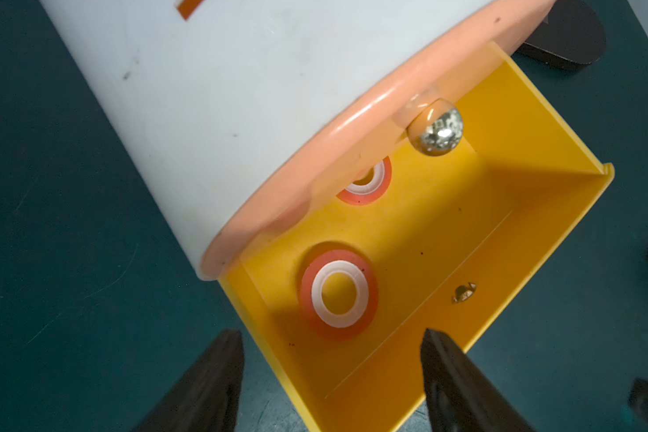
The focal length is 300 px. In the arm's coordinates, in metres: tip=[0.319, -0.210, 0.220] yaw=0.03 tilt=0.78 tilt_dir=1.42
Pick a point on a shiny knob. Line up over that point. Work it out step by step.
Shiny knob: pixel (436, 129)
Where the gripper would land: (304, 311)
Gap right in the image ≈ 0.042 m
Gap up in the image ≈ 0.075 m
Image right, in the arm's axes = (cos(yaw), sin(yaw)) = (cos(0.03), sin(0.03)) = (1.000, 0.030)
Image up, in the arm's axes = (-sin(yaw), cos(yaw)) = (-0.030, 1.000)
Move = gap right × image right + gap up × image up = 0.042 × (1.000, 0.030) + 0.075 × (-0.030, 1.000) = (0.040, 0.076) m
Goal = tip + move = (0.319, -0.210) + (0.040, 0.076) = (0.359, -0.134) m
Distance to move = √(0.040² + 0.076²) = 0.086 m
Already lined up (within 0.02 m)? 0.086 ≥ 0.02, so no
